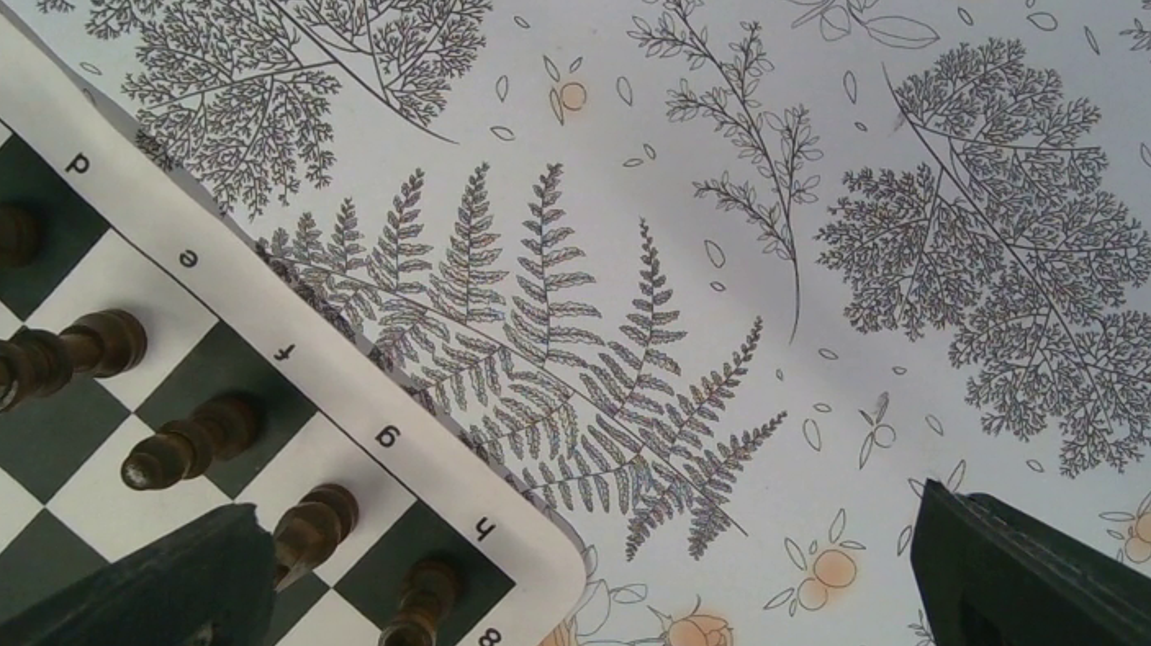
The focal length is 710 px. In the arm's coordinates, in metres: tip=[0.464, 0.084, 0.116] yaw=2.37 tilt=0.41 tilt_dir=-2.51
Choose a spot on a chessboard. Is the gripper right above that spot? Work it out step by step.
Chessboard: pixel (20, 506)
Spot straight below the gripper: (586, 398)
Error right in the image ≈ -0.160 m
Error up in the image ≈ -0.029 m
Image right, in the arm's axes = (cos(yaw), sin(yaw)) = (cos(2.37), sin(2.37)) = (-0.717, 0.697)
Image up, in the arm's axes = (-sin(yaw), cos(yaw)) = (-0.697, -0.717)
Move = error right × image right + error up × image up = -0.160 × (-0.717, 0.697) + (-0.029) × (-0.697, -0.717) = (0.135, -0.091) m
New position = tip + move = (0.464, 0.084) + (0.135, -0.091) = (0.599, -0.007) m
Length of the move = √(0.135² + (-0.091)²) = 0.163 m
Lined up (within 0.02 m)? 0.163 ≥ 0.02, so no
